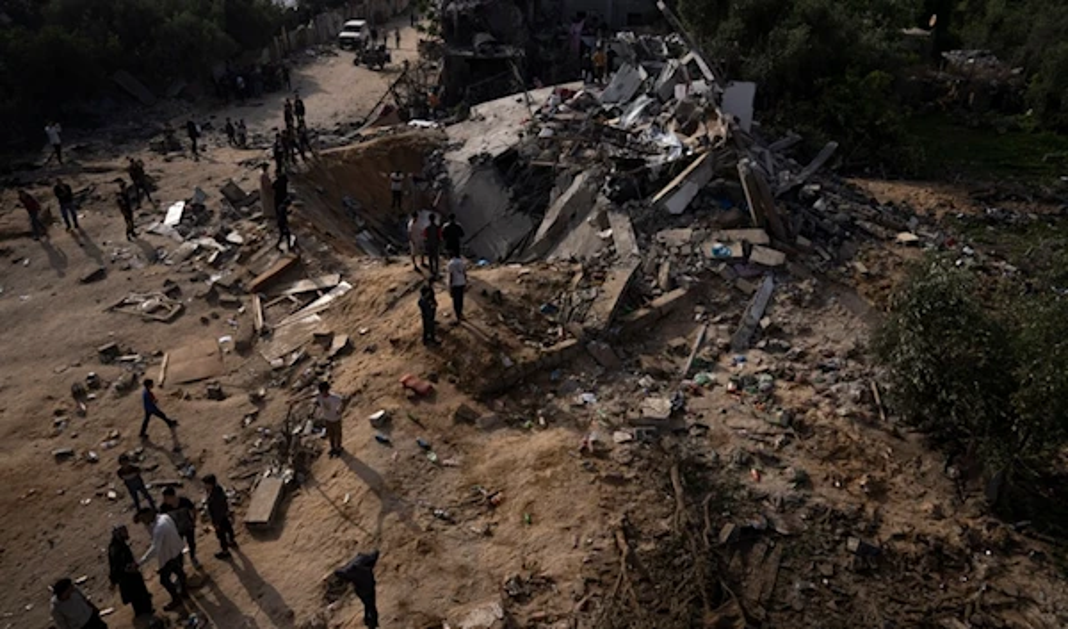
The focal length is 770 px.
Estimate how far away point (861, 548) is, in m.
7.248
